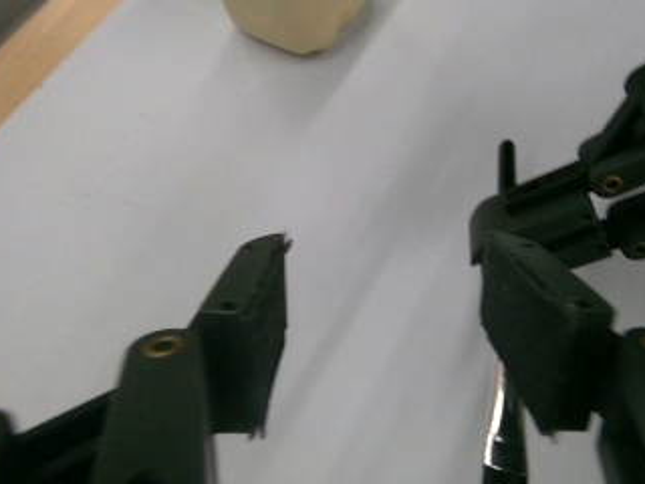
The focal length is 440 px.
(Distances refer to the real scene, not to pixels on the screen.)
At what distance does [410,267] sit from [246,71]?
0.173 m

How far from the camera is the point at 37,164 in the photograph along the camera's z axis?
0.294 meters

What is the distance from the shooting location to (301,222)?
9.72 inches

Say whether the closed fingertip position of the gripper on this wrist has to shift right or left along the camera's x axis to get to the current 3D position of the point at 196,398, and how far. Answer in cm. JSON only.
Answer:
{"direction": "left", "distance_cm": 3.1}

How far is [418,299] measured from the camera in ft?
0.721

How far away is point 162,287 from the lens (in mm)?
246

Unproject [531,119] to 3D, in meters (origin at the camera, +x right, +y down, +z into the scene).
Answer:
(0.121, -0.070, 0.247)

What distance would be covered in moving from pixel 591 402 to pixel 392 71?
0.804 ft

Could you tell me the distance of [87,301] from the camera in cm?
25.1

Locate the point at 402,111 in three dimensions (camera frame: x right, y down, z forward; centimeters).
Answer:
(4.8, -7.9, 26.3)

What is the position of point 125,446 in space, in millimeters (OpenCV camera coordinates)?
(-23, 24, 52)

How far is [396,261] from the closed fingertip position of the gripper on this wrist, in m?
0.119

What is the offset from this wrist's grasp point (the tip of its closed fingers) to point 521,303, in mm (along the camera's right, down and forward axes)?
(24, 5, -30)

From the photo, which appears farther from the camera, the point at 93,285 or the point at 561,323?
the point at 93,285

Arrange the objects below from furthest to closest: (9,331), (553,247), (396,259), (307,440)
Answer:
(9,331), (396,259), (307,440), (553,247)

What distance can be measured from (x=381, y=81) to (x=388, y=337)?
0.523 feet

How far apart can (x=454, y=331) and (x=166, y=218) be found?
0.573 feet

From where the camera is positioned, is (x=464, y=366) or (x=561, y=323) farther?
(x=464, y=366)

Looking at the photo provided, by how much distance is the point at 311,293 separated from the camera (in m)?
0.231

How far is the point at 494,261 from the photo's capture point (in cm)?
9.5

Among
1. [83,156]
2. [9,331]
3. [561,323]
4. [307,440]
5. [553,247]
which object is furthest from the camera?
[83,156]

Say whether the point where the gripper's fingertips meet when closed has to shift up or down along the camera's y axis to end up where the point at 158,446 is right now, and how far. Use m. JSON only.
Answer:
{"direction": "down", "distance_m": 0.017}

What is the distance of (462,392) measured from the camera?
0.200 m

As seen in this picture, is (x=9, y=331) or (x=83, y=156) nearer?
(x=9, y=331)

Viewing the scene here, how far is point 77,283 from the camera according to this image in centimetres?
25.6

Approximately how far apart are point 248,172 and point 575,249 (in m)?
0.184

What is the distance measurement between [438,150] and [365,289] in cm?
9.2
